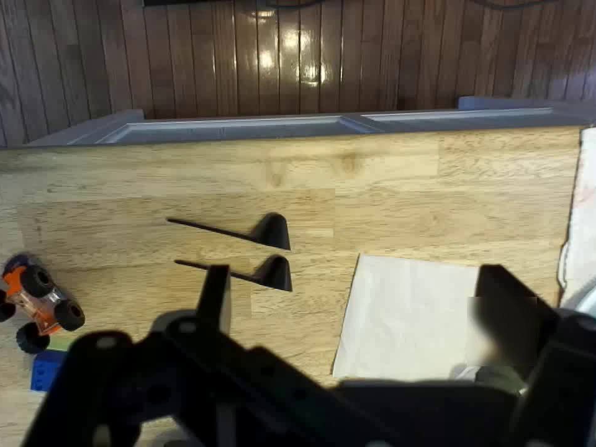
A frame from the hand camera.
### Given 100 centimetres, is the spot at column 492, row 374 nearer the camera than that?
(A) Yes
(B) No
A

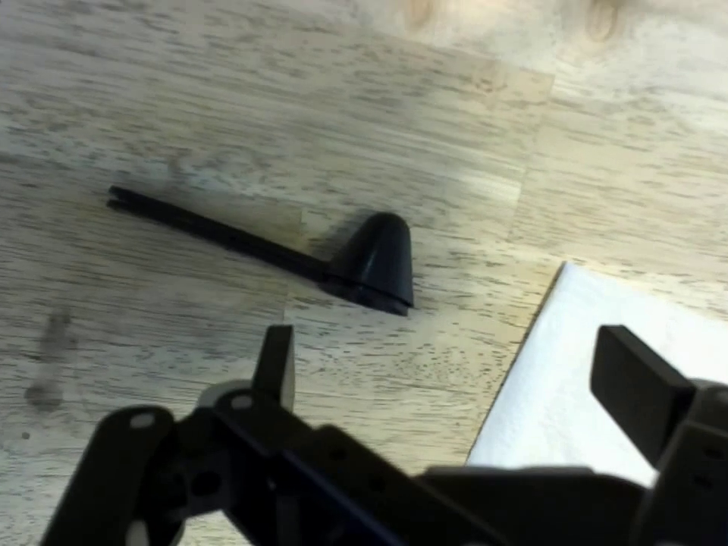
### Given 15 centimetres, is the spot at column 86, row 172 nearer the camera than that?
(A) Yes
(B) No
B

